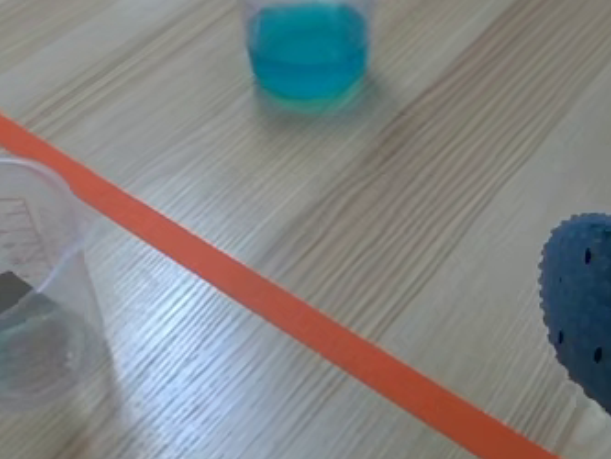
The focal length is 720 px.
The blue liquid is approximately 7.2 cm in width.
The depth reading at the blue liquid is 42.4 cm.
